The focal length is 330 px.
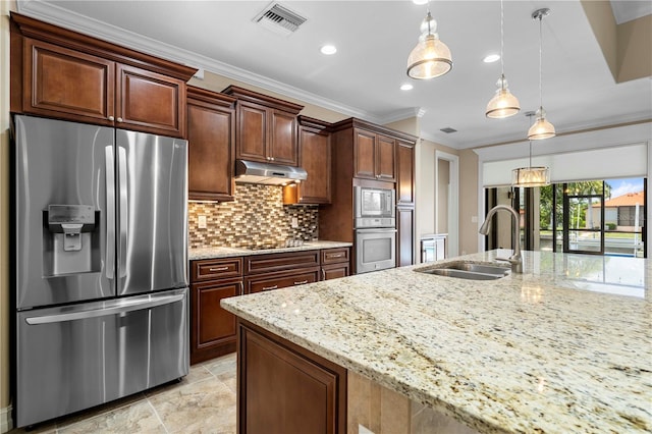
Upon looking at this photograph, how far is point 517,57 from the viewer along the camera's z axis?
10.4ft

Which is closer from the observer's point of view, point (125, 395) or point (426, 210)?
point (125, 395)

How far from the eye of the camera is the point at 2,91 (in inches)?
72.9

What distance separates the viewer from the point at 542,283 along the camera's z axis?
4.94 feet

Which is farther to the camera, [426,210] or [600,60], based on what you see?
[426,210]

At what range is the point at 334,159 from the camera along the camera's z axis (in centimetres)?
401

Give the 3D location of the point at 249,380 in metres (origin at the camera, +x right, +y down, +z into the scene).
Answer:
(-0.27, 0.58, 1.18)

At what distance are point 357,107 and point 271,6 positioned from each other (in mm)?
2374

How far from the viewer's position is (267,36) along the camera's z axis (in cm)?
278

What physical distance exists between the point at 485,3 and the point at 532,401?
2.70 metres

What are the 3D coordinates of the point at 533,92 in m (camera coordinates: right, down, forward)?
(2.52, -1.52, 4.02)

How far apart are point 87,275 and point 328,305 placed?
164cm

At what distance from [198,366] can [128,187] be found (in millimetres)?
1491

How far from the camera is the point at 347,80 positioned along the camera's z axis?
370cm

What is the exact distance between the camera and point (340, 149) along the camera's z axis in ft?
12.9

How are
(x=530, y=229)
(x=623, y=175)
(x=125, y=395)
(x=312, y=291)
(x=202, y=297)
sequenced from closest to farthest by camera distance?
(x=312, y=291)
(x=125, y=395)
(x=202, y=297)
(x=623, y=175)
(x=530, y=229)

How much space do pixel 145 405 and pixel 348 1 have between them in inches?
120

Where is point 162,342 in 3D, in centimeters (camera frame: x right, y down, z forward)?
(-112, 86, 226)

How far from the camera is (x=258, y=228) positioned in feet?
12.0

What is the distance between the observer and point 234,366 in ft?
8.66

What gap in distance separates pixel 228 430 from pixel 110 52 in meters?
2.42

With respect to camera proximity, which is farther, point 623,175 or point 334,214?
point 623,175

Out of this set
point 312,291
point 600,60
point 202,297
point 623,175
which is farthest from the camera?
point 623,175
